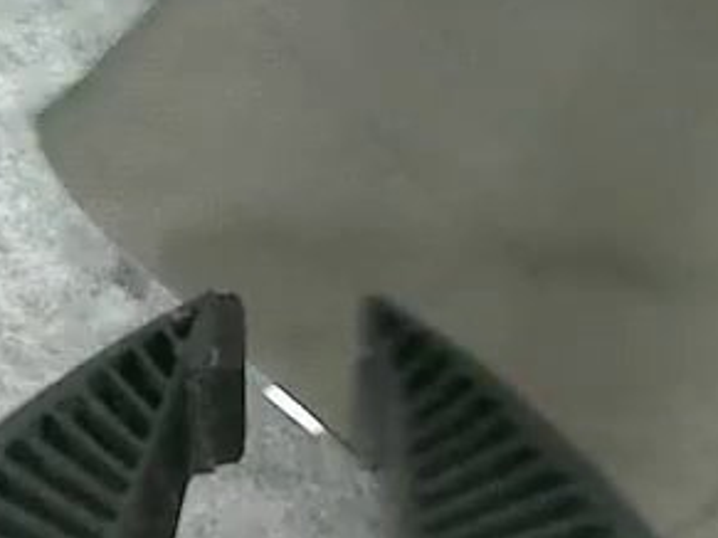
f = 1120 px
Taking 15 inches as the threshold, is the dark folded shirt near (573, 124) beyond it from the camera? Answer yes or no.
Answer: No
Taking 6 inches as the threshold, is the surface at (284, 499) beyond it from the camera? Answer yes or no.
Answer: Yes
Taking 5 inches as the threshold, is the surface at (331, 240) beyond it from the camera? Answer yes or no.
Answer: Yes
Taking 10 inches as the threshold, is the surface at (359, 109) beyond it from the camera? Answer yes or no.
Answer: No
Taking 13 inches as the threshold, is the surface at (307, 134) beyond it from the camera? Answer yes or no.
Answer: No
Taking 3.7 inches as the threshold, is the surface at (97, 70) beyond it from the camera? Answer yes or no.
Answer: Yes
